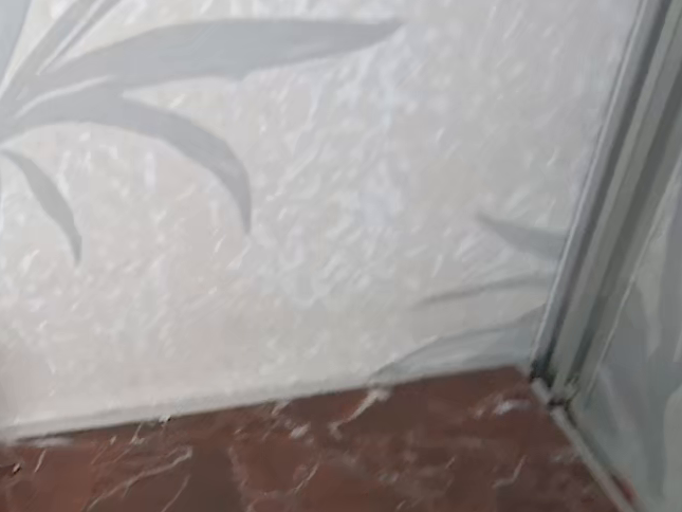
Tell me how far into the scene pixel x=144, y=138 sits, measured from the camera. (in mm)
Maybe 481 millimetres.

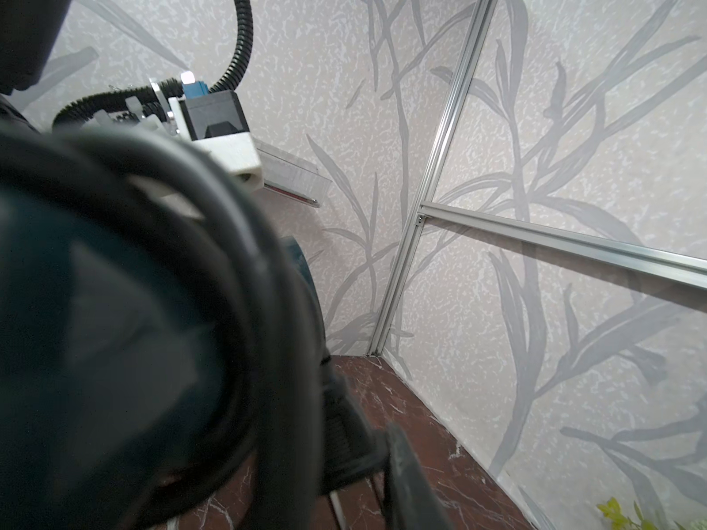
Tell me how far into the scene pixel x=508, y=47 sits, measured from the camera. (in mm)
Maybe 670 millimetres.

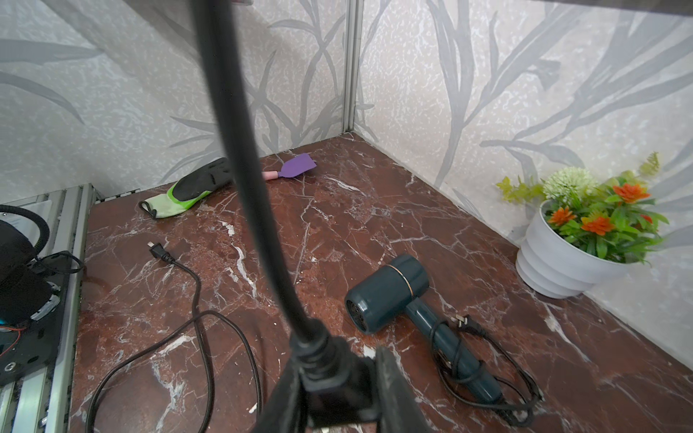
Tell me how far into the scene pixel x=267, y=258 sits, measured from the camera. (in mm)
Maybe 55 millimetres.

